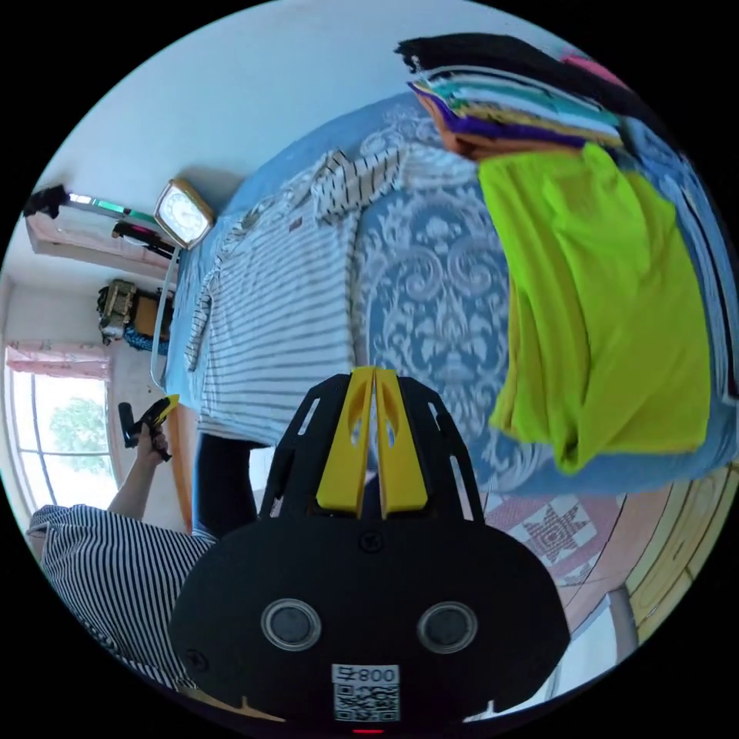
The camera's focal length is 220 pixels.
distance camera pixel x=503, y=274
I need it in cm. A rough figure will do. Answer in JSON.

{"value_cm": 28}

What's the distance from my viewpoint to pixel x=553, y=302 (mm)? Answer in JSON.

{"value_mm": 188}

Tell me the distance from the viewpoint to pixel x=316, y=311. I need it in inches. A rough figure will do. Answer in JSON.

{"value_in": 18}

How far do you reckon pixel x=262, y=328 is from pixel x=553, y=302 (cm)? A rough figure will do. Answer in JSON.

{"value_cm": 63}

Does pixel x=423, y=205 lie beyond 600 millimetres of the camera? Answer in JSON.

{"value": false}

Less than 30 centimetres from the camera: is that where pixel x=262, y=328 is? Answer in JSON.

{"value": false}

